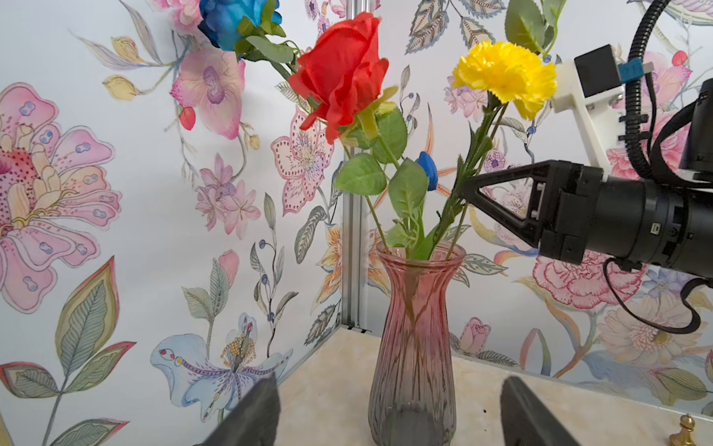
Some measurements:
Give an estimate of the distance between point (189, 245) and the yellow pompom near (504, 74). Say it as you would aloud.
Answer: Thirty-four centimetres
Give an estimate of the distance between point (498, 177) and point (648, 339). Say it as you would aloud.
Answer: Forty-six centimetres
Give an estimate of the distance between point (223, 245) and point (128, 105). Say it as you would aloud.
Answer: Seventeen centimetres
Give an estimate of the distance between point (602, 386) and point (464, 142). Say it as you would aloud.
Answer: Forty-five centimetres
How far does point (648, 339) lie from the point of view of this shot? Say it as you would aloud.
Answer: Forty-nine centimetres
